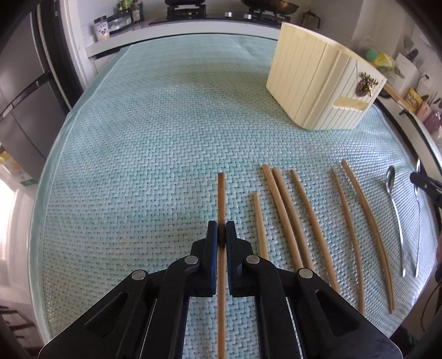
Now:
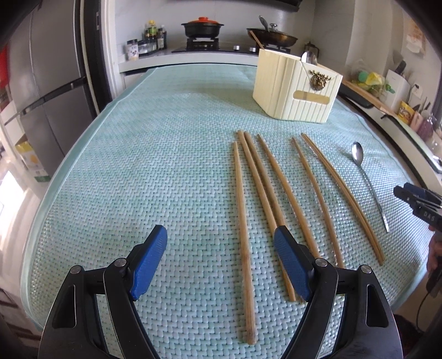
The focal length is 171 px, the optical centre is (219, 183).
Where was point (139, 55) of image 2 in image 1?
[110, 33]
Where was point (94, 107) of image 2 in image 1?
[64, 101]
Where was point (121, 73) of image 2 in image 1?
[89, 58]
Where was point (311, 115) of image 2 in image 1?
[345, 123]
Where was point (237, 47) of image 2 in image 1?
[230, 14]
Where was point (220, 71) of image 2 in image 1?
[213, 44]
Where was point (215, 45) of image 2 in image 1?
[202, 12]
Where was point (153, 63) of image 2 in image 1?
[127, 40]
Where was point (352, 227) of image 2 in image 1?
[377, 288]
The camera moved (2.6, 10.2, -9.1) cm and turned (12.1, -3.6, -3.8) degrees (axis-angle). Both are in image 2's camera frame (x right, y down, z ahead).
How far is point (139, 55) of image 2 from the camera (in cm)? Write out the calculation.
Match in image 1: (110, 33)
Lens distortion: too large to triangulate
Estimated depth ≈ 63.1 cm
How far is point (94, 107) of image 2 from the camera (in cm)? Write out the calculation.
Match in image 1: (64, 101)
Lens distortion: too large to triangulate
Estimated depth ≈ 63.7 cm
